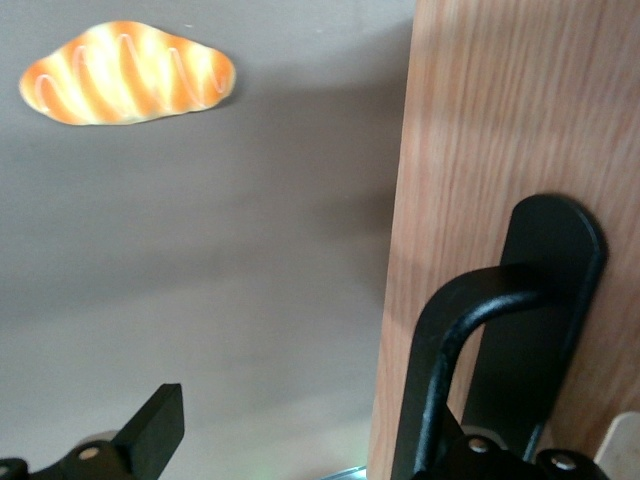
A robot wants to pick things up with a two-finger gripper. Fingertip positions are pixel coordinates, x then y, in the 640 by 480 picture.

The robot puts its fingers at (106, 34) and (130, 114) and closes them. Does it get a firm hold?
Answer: No

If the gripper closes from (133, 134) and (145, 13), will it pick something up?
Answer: Yes

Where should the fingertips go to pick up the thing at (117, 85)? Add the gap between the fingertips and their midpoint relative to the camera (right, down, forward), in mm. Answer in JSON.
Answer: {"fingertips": [[111, 4], [155, 132]], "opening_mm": 84, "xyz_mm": [-134, -123, 275]}

